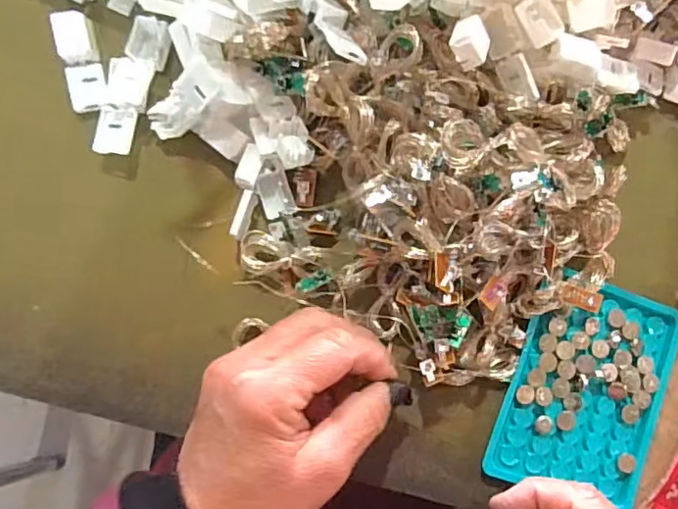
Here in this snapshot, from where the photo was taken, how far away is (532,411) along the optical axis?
32.1 centimetres

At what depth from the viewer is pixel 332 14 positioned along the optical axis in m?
0.324

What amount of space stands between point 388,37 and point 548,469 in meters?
0.260

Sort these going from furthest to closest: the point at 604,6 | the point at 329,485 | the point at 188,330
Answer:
the point at 188,330, the point at 604,6, the point at 329,485

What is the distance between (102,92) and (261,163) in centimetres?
9.9

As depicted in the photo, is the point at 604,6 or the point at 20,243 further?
the point at 20,243

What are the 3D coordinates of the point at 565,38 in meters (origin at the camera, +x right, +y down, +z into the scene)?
(0.126, -0.118, 0.307)

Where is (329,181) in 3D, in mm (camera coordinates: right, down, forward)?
(-1, -42, 358)

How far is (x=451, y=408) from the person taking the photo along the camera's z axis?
33.0 centimetres

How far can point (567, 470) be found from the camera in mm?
314

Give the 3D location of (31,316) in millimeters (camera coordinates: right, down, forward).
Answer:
(-162, 36, 357)

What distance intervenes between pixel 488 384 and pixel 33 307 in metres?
0.258

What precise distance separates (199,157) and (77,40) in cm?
9.0

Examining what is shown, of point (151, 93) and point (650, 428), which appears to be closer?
point (650, 428)

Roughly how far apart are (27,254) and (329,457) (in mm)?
210

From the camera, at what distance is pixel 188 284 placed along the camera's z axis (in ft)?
1.147

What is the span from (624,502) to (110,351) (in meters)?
0.307

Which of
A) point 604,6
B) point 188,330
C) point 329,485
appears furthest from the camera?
point 188,330

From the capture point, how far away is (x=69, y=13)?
37.4 cm

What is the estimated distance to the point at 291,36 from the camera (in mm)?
345

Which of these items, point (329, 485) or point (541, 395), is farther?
point (541, 395)

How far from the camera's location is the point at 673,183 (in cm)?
34.7

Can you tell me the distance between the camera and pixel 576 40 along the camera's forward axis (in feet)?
1.011
